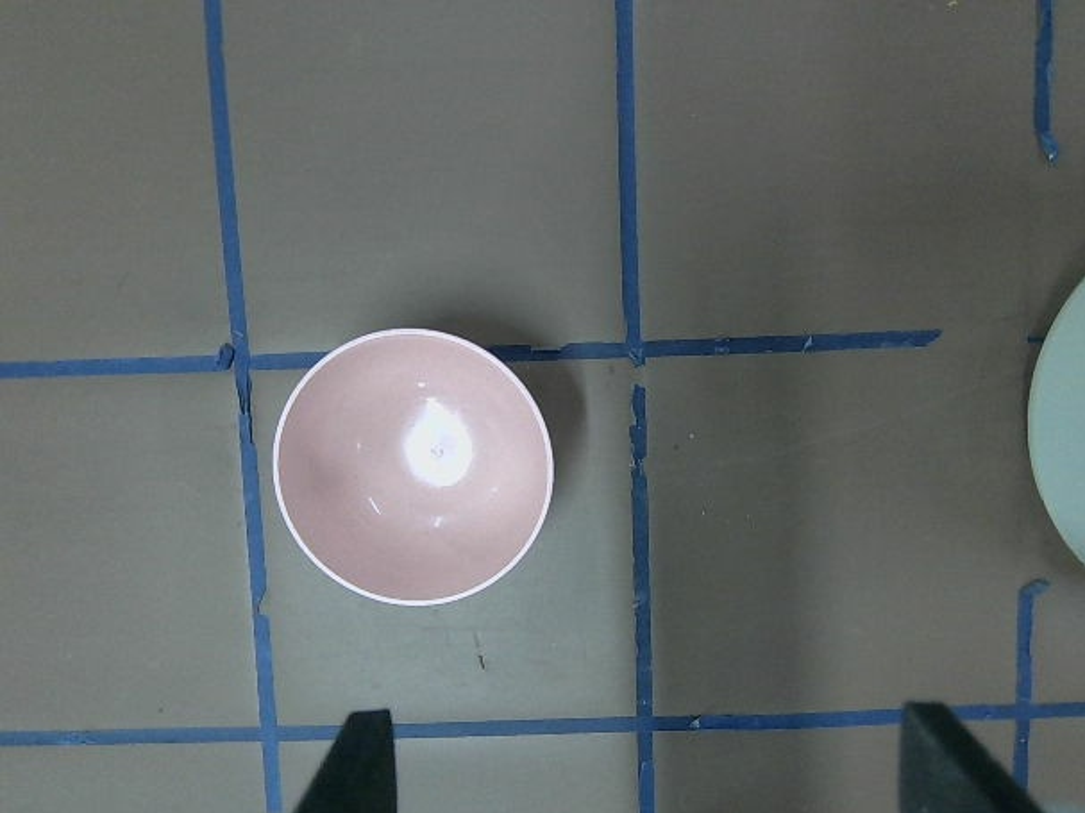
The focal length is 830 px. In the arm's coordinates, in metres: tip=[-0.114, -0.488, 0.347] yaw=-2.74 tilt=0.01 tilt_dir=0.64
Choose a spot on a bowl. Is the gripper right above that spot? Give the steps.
Bowl: pixel (412, 442)
Where the gripper would land: (603, 463)
Gap right in the image ≈ -0.116 m
Gap up in the image ≈ 0.016 m
Image right, in the arm's axes = (cos(yaw), sin(yaw)) = (cos(-2.74), sin(-2.74)) = (-0.920, -0.391)
Image up, in the arm's axes = (-sin(yaw), cos(yaw)) = (0.391, -0.920)
Move = gap right × image right + gap up × image up = -0.116 × (-0.920, -0.391) + 0.016 × (0.391, -0.920) = (0.113, 0.031) m
New position = tip + move = (-0.114, -0.488) + (0.113, 0.031) = (-0.001, -0.457) m
Distance to move = √(0.113² + 0.031²) = 0.117 m
Lined up (within 0.02 m)? 0.117 ≥ 0.02, so no
